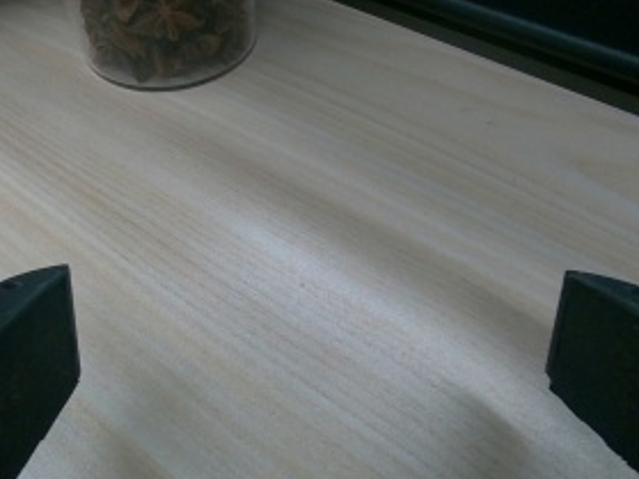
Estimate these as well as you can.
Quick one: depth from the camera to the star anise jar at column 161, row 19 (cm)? 15.0 cm
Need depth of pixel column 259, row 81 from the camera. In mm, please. 171 mm
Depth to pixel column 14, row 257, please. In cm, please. 12.4 cm
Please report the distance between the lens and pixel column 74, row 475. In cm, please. 9.5 cm
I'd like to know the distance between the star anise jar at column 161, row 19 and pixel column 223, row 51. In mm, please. 23 mm
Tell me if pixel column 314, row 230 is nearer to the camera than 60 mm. No
